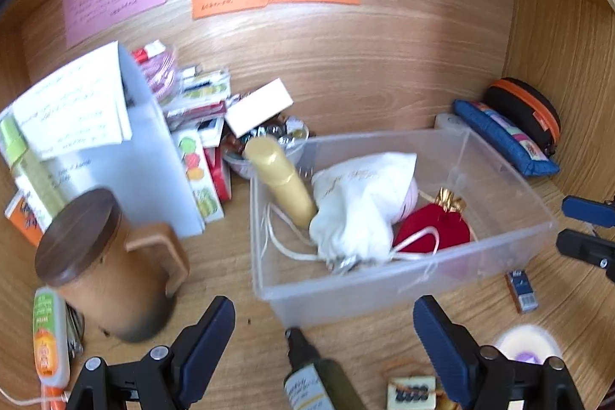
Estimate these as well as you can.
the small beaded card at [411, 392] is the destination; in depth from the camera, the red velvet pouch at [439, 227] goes closer
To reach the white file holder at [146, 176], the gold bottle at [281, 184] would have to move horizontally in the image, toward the left.
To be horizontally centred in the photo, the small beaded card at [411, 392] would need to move left.
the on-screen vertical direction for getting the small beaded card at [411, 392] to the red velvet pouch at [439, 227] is up
